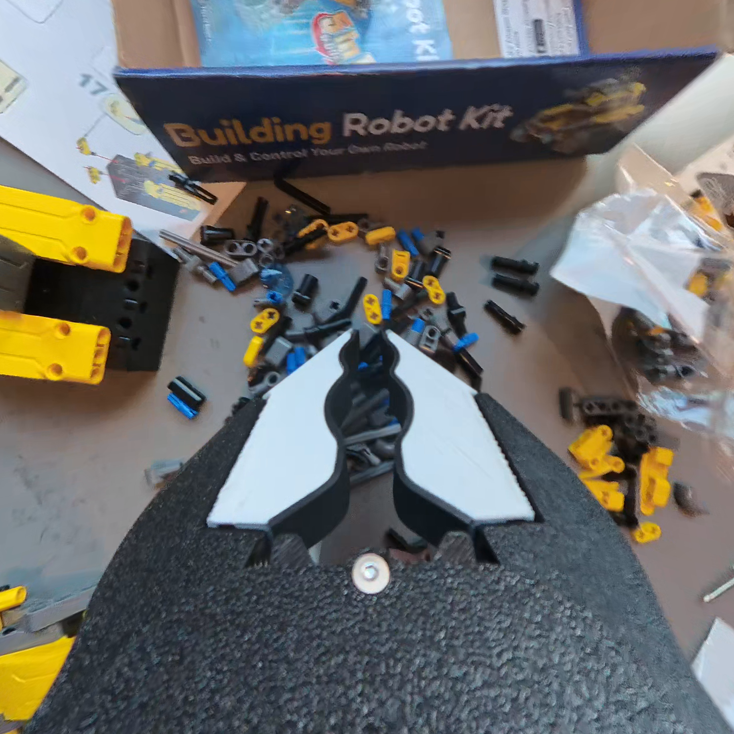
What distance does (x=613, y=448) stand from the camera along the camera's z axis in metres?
0.179

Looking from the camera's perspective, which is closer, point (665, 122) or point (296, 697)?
point (296, 697)

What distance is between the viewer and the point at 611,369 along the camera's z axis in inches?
7.14

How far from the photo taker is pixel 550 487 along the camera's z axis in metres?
0.069

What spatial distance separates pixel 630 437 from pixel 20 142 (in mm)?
341

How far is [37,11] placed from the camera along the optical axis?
154 mm

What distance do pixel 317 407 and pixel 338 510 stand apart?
0.029 metres

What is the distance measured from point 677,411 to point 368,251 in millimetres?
167

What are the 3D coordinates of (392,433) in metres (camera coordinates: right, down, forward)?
(0.013, 0.034, 0.164)

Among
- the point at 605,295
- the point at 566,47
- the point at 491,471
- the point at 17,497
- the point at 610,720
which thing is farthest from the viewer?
the point at 566,47

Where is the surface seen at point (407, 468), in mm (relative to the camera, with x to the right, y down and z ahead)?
(10, 23, 74)

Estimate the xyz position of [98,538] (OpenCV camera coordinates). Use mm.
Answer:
(-128, 82, 158)

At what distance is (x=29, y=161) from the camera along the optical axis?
6.27 inches

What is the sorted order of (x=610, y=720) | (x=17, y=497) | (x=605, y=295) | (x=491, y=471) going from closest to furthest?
1. (x=610, y=720)
2. (x=491, y=471)
3. (x=605, y=295)
4. (x=17, y=497)

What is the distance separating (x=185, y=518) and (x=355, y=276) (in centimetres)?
13.5

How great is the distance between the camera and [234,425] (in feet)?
0.283

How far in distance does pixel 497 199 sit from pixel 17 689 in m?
0.313

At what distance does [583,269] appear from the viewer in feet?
0.405

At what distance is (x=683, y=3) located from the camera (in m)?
0.139

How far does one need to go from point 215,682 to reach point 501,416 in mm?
78

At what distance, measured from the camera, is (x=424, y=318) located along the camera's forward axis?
16.9 cm

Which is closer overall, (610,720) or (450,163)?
(610,720)

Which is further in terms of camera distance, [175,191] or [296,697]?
[175,191]
